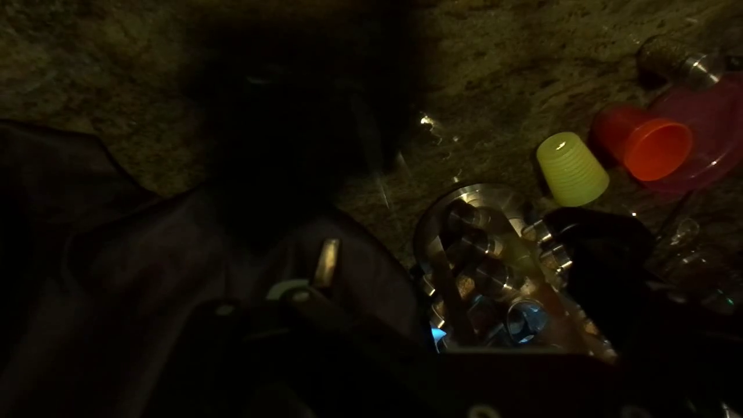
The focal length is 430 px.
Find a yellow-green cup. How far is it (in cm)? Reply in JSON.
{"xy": [576, 176], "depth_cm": 56.7}
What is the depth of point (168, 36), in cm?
46.1
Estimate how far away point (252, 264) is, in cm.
60.7
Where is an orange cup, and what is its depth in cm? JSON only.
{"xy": [648, 141], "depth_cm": 51.8}
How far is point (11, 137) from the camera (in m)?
0.48
